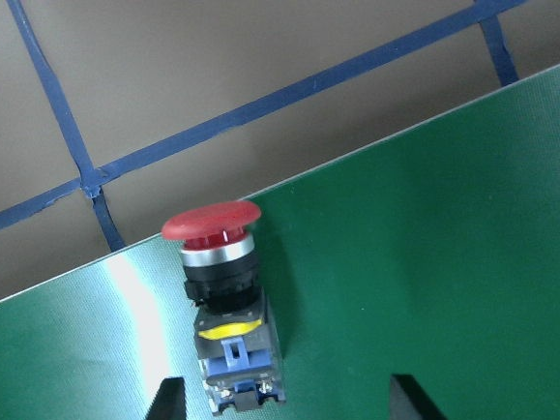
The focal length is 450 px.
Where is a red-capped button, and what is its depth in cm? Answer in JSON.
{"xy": [210, 226], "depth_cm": 17.2}
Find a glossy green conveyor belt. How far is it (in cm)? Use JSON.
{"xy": [410, 252], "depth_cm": 19.1}
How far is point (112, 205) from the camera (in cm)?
26.8
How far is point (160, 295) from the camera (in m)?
0.201
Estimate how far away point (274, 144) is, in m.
0.257
